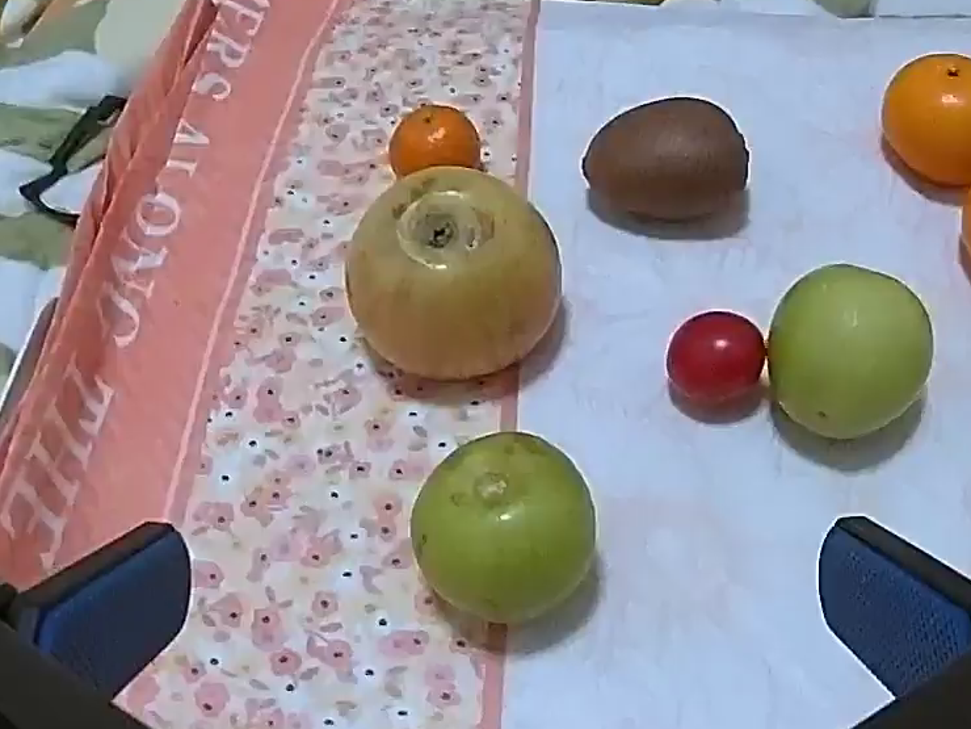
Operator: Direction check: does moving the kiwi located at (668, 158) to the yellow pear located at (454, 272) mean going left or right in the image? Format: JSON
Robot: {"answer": "left"}
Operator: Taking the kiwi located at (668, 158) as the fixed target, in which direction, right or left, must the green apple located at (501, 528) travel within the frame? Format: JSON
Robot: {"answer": "right"}
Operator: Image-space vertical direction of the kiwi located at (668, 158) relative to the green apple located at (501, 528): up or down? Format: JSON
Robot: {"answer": "up"}
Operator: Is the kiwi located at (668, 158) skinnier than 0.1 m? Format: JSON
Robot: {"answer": true}
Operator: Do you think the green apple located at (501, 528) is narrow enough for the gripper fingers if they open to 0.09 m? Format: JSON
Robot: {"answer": true}
